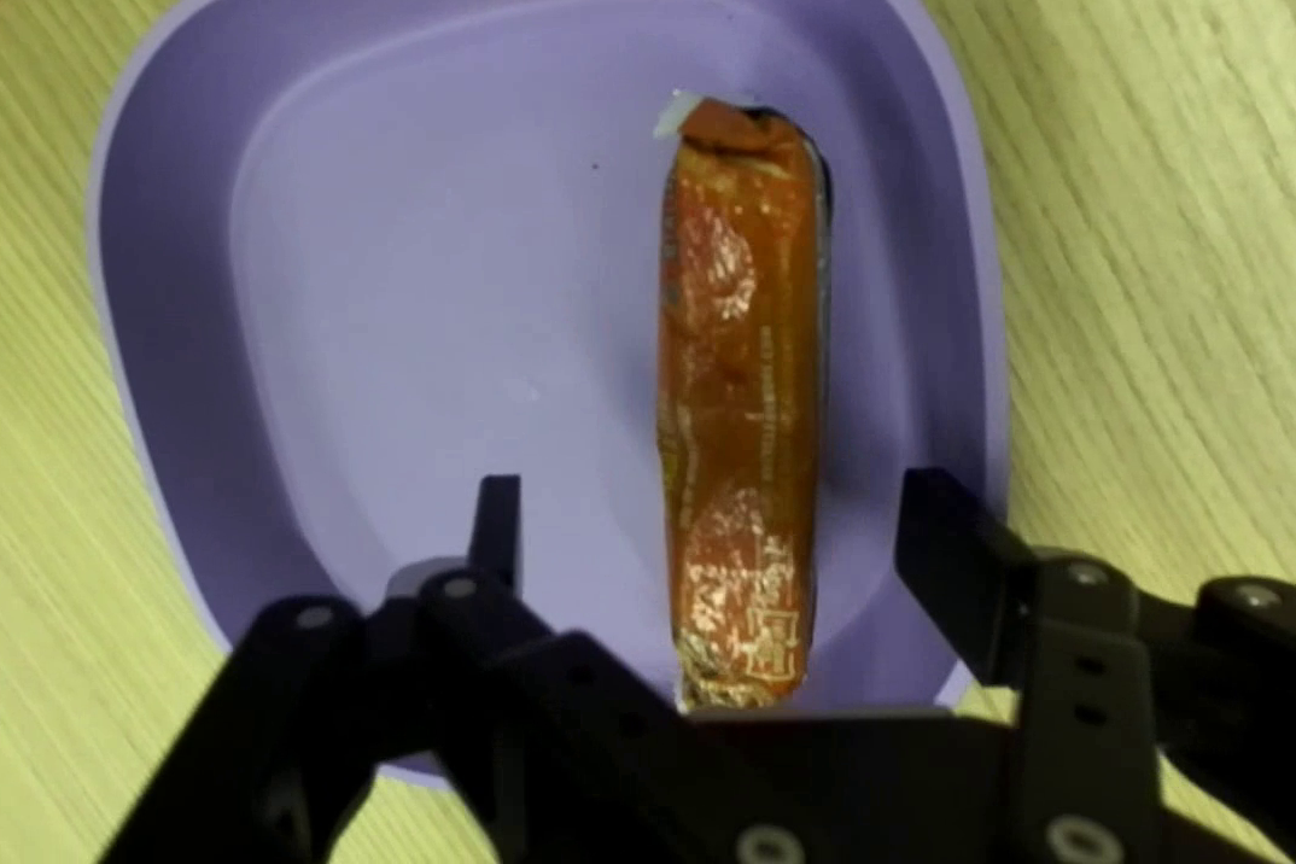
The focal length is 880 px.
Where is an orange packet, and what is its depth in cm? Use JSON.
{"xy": [740, 395], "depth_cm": 16.0}
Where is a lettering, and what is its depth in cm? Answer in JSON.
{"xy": [774, 588], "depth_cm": 17.1}
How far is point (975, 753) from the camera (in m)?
0.088
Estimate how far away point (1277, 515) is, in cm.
16.3
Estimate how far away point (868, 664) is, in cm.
18.7
